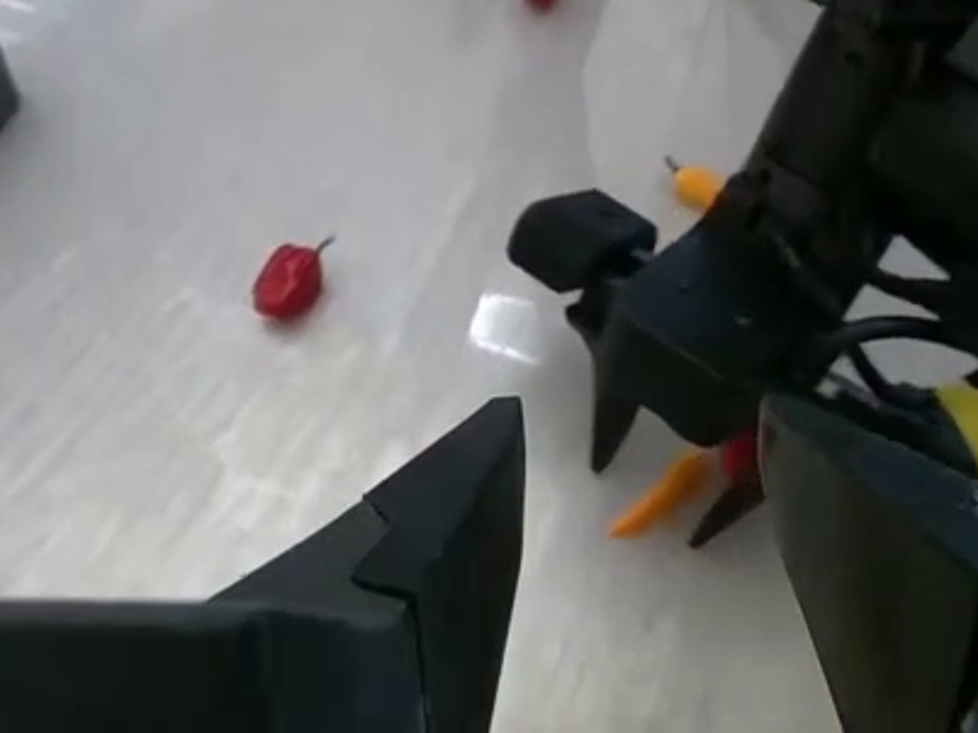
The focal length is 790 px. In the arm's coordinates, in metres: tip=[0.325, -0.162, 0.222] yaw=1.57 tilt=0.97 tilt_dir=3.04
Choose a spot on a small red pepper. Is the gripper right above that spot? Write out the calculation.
Small red pepper: pixel (290, 283)
Where the gripper would land: (502, 701)
Gap right in the picture ≈ -0.106 m
Gap up in the picture ≈ 0.169 m
Picture right, in the arm's axes = (cos(yaw), sin(yaw)) = (cos(1.57), sin(1.57)) = (0.001, 1.000)
Picture up, in the arm's axes = (-sin(yaw), cos(yaw)) = (-1.000, 0.001)
Move = gap right * picture right + gap up * picture up = -0.106 * (0.001, 1.000) + 0.169 * (-1.000, 0.001) = (-0.169, -0.106) m
Goal = tip + move = (0.325, -0.162) + (-0.169, -0.106) = (0.156, -0.268) m
Distance to move = sqrt((-0.169)^2 + (-0.106)^2) = 0.199 m
Lined up (within 0.02 m)? 0.199 >= 0.02, so no
